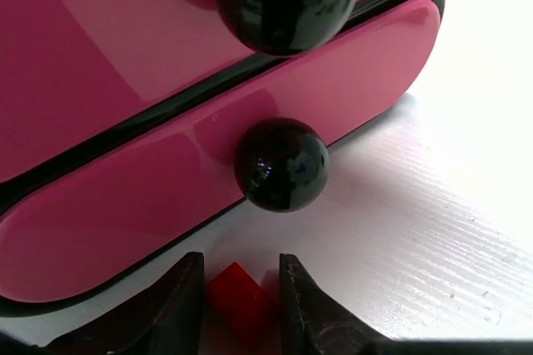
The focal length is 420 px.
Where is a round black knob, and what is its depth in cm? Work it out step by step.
Location: (282, 157)
Opposite edges: (235, 165), (328, 165)
Apparent size = 328 − 235 = 93 px
True size ≈ 2.9 cm
Depth = focal length × true size ÷ apparent size = 420 × 2.9 ÷ 93 = 13.1 cm
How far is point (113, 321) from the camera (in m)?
0.085
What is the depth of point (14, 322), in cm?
14.2
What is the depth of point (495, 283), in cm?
14.3
